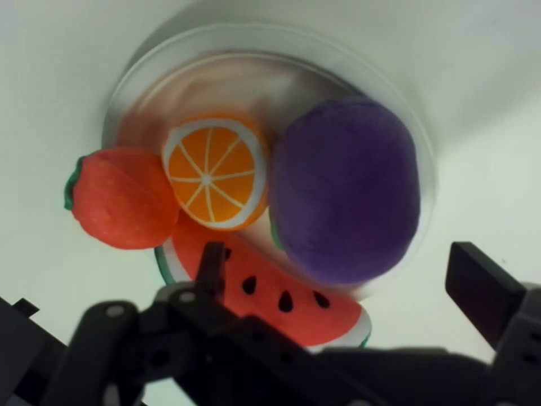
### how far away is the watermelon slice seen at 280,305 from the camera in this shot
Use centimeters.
22.4 centimeters

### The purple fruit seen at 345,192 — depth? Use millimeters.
159 millimeters

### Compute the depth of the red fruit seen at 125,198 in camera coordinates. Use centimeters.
18.8 centimeters

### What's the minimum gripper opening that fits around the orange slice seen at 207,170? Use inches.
1.8 inches

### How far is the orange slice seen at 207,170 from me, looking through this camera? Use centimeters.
18.5 centimeters

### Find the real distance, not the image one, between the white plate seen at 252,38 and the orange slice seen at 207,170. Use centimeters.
6.2 centimeters

